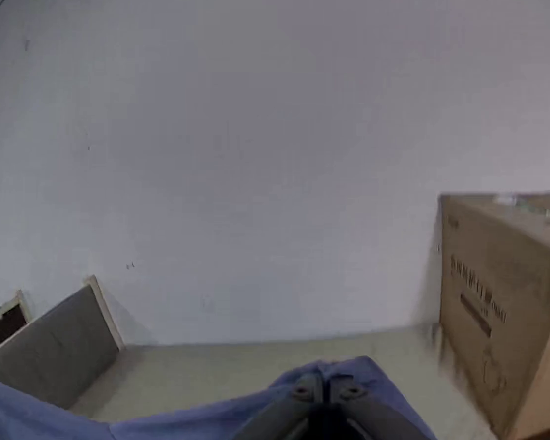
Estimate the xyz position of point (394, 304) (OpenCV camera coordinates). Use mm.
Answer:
(447, 312, 944)

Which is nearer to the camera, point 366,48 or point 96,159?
point 366,48

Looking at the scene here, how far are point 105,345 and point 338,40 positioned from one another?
1.58m

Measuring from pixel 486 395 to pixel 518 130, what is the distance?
2.957 feet

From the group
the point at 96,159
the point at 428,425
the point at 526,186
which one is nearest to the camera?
the point at 428,425

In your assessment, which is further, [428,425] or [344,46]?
[344,46]

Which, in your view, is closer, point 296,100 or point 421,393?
point 421,393

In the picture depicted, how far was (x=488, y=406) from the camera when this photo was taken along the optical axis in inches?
17.80

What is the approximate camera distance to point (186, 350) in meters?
1.09

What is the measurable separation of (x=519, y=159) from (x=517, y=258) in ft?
1.99

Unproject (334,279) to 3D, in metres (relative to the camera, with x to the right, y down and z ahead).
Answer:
(0.213, 0.213, 0.971)

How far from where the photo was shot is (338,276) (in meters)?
0.96

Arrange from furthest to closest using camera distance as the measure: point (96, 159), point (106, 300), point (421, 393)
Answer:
point (106, 300), point (96, 159), point (421, 393)

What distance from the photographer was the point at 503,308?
45.2 cm

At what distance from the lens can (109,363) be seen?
1080 mm

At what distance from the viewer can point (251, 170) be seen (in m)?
0.95

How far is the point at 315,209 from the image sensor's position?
937 mm

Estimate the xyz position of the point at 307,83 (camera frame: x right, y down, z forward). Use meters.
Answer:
(0.091, -0.453, 0.857)

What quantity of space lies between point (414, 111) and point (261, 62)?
0.53 metres

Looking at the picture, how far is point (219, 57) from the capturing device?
35.05 inches

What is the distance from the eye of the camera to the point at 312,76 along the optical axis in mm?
848

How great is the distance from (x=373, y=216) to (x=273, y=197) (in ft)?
1.14

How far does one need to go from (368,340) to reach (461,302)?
0.38 meters
